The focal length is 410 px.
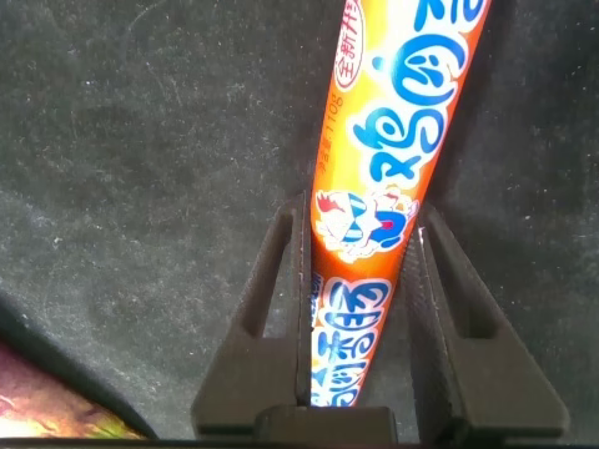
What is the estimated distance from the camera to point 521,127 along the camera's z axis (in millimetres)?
97

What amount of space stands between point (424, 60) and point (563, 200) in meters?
0.06

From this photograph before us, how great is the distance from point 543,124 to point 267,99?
0.07m

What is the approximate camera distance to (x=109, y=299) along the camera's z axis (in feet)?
0.49

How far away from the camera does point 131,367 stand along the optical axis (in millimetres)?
168

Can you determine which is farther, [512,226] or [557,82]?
[512,226]

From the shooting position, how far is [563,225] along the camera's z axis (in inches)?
4.27

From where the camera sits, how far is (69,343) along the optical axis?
16.5cm

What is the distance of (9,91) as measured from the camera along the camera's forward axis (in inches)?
4.42

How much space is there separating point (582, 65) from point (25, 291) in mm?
186

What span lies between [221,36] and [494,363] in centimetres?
9.2

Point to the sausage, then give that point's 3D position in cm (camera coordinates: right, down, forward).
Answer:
[382, 187], at (1.9, -0.8, 9.3)

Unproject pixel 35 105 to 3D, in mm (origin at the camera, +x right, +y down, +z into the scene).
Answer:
(-71, -32, 113)

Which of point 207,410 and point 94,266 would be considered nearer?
point 207,410

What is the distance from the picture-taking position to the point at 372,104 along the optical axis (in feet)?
0.28

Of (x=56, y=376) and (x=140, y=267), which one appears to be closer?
(x=140, y=267)

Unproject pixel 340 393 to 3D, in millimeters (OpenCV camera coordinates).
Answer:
(14, 56, 133)

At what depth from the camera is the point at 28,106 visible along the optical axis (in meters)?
0.11
